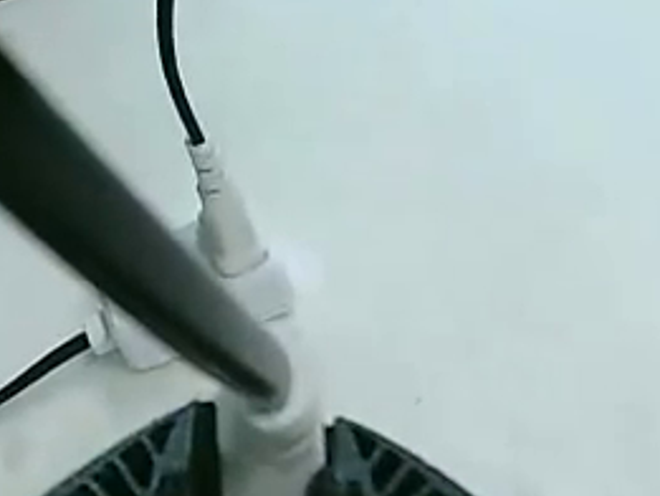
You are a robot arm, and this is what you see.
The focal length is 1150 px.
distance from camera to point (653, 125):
32 centimeters
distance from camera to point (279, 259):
32 centimeters
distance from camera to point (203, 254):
30 centimeters
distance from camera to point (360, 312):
31 centimeters
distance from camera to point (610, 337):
29 centimeters
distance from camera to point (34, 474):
30 centimeters
